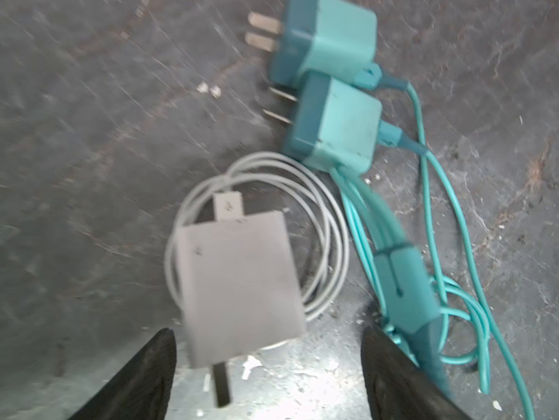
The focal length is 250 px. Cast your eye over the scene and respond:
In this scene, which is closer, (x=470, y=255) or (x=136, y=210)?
(x=136, y=210)

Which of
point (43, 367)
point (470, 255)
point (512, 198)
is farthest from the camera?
point (512, 198)

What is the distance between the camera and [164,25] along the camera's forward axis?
138 millimetres

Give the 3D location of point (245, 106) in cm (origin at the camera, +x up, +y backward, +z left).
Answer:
(5.7, -14.5, 2.0)

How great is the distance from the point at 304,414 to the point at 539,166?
228 mm

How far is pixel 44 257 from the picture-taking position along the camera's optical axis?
116 mm

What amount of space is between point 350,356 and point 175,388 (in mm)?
94

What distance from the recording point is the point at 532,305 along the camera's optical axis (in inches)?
6.99

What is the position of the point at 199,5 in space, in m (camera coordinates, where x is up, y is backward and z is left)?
(0.114, -0.143, 0.048)

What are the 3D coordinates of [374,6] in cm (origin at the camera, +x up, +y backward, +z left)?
(13.2, -17.2, -6.6)

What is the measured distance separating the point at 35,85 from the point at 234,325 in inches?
5.85

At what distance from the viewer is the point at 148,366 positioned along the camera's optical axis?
75 millimetres

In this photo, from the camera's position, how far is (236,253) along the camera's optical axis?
0.106m

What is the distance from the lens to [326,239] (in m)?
0.146

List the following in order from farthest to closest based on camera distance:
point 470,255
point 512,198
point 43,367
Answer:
1. point 512,198
2. point 470,255
3. point 43,367

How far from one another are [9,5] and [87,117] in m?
0.068

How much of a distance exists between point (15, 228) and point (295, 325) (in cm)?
13.7

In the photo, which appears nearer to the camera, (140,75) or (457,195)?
(140,75)

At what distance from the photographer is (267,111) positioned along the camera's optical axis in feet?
0.483

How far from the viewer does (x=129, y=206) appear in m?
0.126

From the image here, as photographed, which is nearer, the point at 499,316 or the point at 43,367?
the point at 43,367

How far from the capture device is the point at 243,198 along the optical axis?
14.0 cm

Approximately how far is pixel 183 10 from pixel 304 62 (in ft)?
0.265
